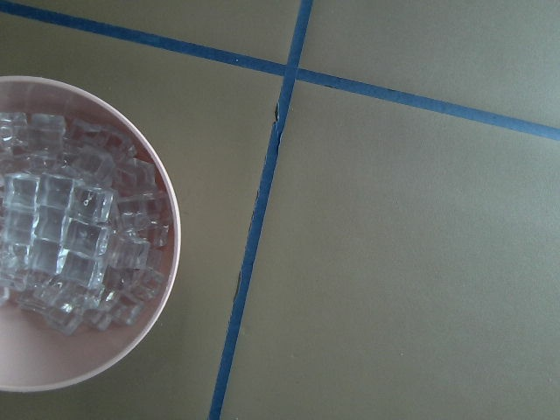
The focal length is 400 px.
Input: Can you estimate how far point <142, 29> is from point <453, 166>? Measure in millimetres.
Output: 297 mm
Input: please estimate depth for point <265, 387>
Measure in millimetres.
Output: 363 mm
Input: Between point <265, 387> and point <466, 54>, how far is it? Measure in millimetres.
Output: 345 mm
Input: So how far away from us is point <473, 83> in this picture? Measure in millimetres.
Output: 356 mm
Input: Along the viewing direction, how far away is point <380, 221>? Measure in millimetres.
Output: 360 mm
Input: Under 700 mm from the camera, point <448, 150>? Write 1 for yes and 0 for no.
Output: 1
